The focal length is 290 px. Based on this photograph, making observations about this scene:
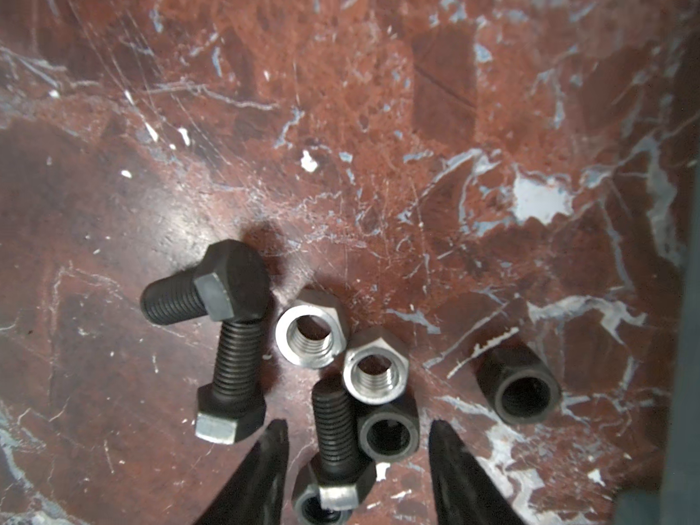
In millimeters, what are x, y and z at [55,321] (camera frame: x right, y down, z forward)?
(-121, 23, 124)

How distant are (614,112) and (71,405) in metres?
0.237

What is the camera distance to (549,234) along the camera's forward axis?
0.101 meters

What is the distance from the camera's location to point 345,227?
0.106 m

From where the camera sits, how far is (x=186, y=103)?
9.9 centimetres

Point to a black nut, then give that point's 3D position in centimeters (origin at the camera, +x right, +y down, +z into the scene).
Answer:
[388, 434], at (1.6, 6.5, 11.8)

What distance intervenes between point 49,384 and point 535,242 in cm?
20.8

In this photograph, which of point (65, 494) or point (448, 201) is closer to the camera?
point (448, 201)

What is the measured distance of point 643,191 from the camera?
0.095 meters

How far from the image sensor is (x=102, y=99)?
0.328ft

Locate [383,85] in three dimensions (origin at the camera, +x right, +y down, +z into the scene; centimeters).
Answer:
(1.1, -5.2, 9.3)

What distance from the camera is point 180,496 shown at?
146 millimetres

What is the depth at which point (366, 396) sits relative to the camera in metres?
0.109

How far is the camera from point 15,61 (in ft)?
0.324

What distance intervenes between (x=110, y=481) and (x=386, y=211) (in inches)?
7.09

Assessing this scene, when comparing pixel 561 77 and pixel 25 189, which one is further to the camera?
pixel 25 189

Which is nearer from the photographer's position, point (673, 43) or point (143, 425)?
point (673, 43)

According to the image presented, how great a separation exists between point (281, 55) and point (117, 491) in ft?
0.652
